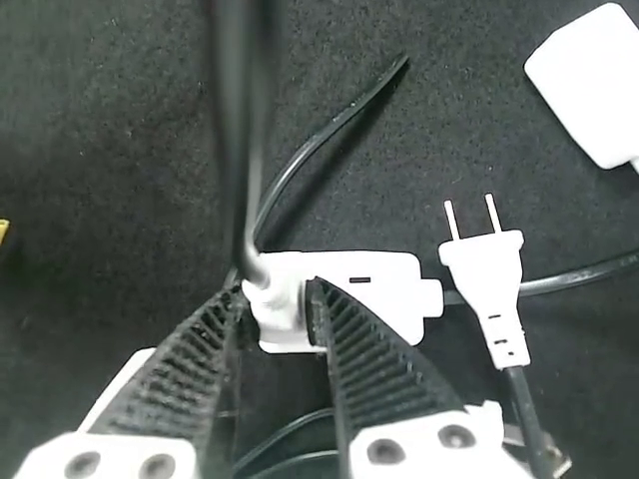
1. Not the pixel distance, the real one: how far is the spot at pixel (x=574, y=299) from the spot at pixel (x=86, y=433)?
0.135m
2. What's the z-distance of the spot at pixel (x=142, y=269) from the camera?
0.141m
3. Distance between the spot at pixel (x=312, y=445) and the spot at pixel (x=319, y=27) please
0.137m
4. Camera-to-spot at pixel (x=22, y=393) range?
0.134m
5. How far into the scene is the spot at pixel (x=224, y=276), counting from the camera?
0.140m
